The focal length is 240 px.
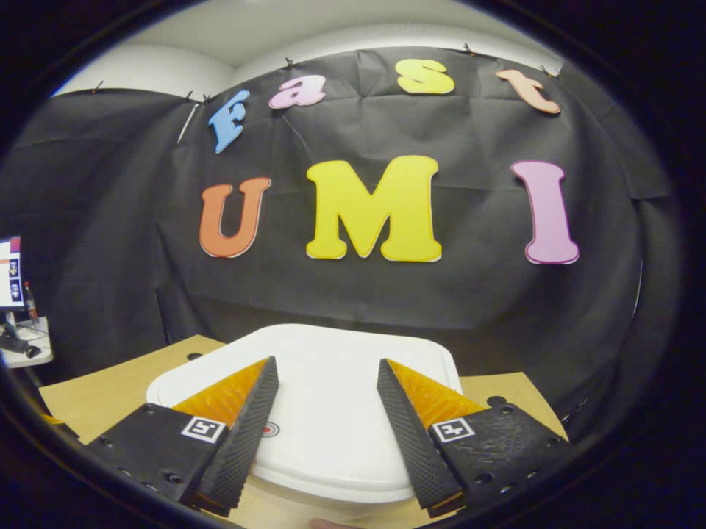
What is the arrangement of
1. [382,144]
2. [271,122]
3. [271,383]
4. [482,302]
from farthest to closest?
[271,122] > [382,144] > [482,302] > [271,383]

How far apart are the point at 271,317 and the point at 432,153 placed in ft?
2.308

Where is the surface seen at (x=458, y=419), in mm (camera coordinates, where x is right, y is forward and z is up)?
(45, 67, -69)

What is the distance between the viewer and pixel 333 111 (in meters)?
0.614

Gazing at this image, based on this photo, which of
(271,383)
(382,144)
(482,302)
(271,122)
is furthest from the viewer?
(271,122)

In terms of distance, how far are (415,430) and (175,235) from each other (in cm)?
104.1

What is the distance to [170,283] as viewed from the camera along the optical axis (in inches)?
30.76

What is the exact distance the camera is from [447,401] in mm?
92

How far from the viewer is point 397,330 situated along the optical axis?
567mm

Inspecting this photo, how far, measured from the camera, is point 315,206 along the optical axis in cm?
62.8

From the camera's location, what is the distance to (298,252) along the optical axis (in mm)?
645

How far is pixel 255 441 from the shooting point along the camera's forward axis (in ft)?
0.239

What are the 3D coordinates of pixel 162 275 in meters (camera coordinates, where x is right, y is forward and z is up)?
(-0.824, 0.770, -0.047)

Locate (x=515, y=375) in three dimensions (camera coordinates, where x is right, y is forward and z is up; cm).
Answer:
(48.6, 48.6, -35.2)

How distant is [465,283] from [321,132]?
25.19 inches

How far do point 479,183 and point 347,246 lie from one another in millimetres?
399

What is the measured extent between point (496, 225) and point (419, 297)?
0.922 feet

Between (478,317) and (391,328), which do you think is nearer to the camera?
(478,317)

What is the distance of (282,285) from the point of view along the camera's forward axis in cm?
65.7

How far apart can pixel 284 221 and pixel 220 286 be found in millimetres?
350

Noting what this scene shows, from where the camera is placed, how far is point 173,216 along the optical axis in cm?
76.2

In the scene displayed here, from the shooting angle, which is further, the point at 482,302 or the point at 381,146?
the point at 381,146

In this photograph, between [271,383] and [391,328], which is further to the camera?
[391,328]
